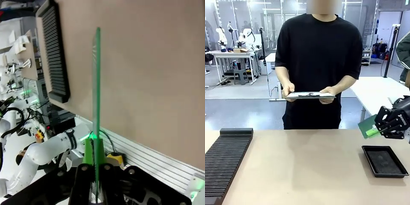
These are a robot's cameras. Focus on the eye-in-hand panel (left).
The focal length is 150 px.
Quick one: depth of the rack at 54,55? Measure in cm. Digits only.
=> 66.7
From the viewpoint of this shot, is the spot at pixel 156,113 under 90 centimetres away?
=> yes
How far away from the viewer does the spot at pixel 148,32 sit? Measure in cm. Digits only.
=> 31.2
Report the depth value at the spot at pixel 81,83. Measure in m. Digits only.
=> 0.598
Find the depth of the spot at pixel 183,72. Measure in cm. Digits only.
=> 28.0
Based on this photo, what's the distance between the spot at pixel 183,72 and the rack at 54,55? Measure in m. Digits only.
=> 0.567
